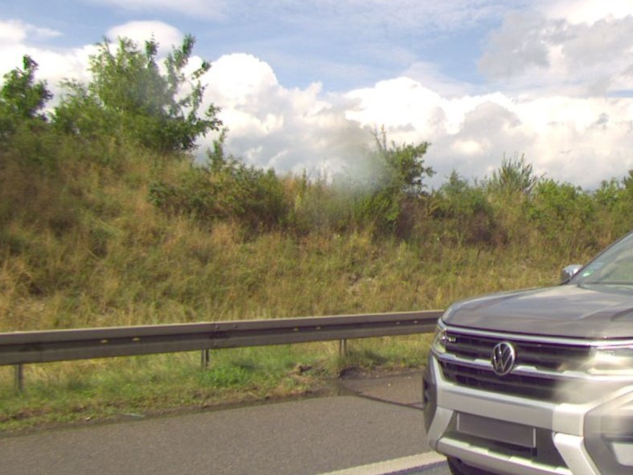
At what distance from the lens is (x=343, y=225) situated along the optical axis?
808 inches

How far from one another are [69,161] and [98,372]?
919cm

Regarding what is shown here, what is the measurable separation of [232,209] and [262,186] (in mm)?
852

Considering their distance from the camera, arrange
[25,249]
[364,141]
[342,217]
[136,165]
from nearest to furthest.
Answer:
[25,249]
[136,165]
[342,217]
[364,141]

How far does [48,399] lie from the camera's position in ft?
26.7

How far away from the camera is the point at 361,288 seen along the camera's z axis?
1799cm

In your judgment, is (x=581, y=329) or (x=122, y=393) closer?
(x=581, y=329)

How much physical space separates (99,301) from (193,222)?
3955 mm

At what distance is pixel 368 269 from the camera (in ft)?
62.2

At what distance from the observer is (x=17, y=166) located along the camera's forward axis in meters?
16.6

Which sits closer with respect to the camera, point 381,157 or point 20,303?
point 20,303

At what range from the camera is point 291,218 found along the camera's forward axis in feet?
63.1

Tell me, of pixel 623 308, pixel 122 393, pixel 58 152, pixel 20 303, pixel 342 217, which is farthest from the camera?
pixel 342 217

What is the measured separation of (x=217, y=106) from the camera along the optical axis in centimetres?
2156

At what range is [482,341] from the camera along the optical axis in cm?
414

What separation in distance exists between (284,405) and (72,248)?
265 inches

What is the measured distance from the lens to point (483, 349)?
4.10 metres

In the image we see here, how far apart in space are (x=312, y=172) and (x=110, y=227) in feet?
23.4

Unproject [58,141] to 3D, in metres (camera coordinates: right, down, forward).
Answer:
(-5.14, -1.87, 17.20)

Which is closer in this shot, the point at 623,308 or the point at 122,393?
the point at 623,308

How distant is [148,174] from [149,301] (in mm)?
4654

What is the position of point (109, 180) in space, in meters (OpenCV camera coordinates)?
(-4.28, -1.16, 17.76)

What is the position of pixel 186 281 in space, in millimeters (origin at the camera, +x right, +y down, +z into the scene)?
(-2408, 815, 15750)
